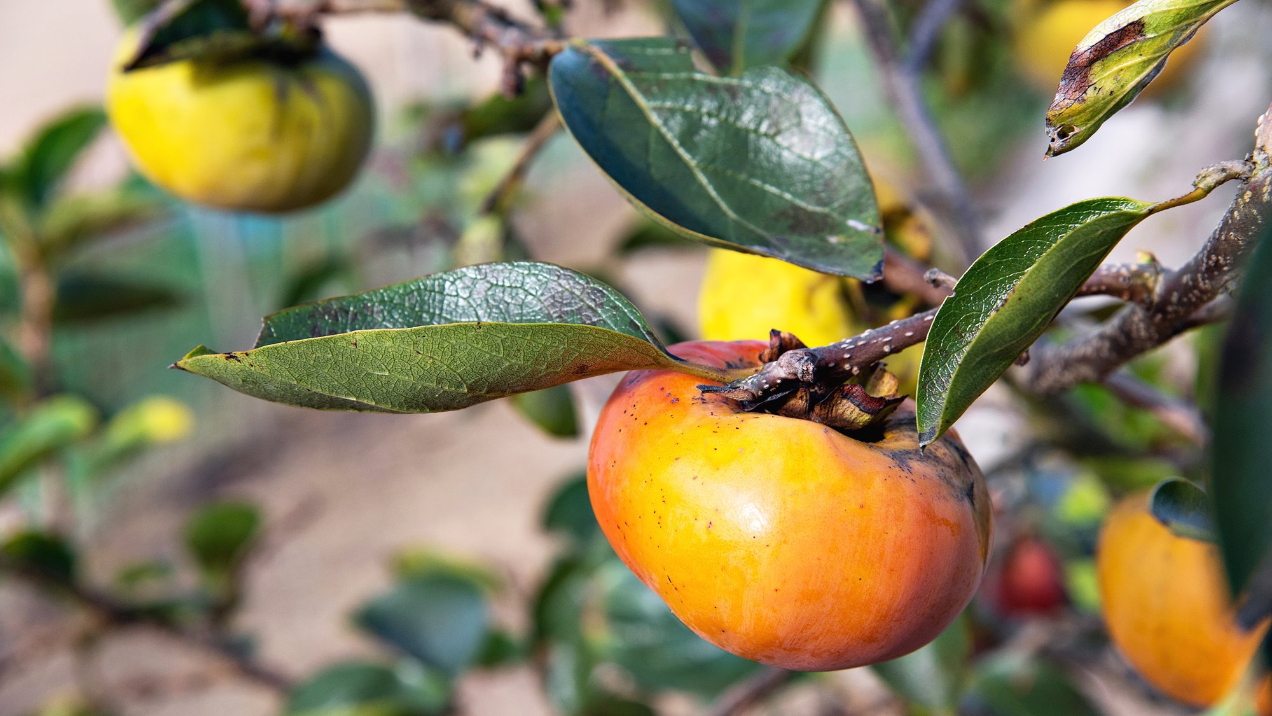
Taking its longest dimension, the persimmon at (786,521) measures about 7.1 cm.
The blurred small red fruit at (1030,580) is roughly 4.4 cm across.
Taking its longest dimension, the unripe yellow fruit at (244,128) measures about 8.0 cm.
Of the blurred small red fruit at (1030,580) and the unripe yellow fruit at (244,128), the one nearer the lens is the unripe yellow fruit.
